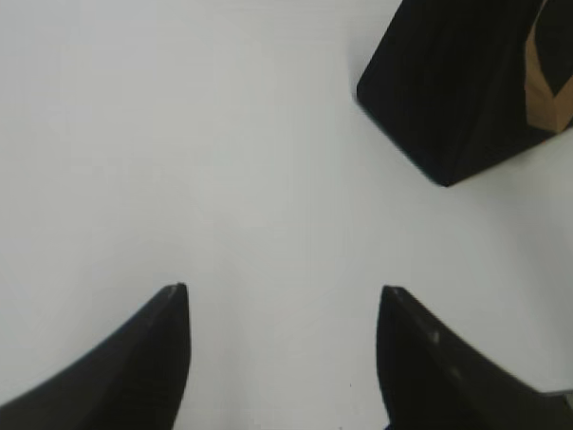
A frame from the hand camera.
For alignment with the bag at pixel column 467, row 83, the direction of travel is right.
Along the camera's viewing axis, the bag at pixel column 467, row 83 is 0.406 m out.
In this camera frame, the fingers aim at the bag at pixel column 467, row 83 once they move up.
